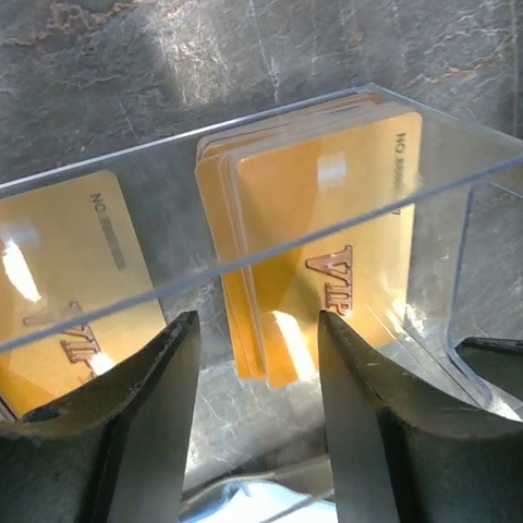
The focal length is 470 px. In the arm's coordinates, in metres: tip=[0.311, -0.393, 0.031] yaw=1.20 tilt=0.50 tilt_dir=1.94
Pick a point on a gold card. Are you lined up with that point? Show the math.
Gold card: at (27, 260)
Going straight down, the gripper lands at: (258, 321)
Offset right in the picture ≈ -0.061 m
Offset up in the picture ≈ 0.028 m
Picture right, in the arm's axes = (cos(yaw), sin(yaw)) = (cos(1.20), sin(1.20)) = (0.362, 0.932)
Picture up, in the arm's axes = (-sin(yaw), cos(yaw)) = (-0.932, 0.362)
Move = offset right * picture right + offset up * picture up = -0.061 * (0.362, 0.932) + 0.028 * (-0.932, 0.362) = (-0.048, -0.047) m
New position = tip + move = (0.311, -0.393) + (-0.048, -0.047) = (0.263, -0.440) m
Distance to move = sqrt((-0.048)^2 + (-0.047)^2) = 0.067 m
Lined up (within 0.02 m)? 0.067 >= 0.02, so no
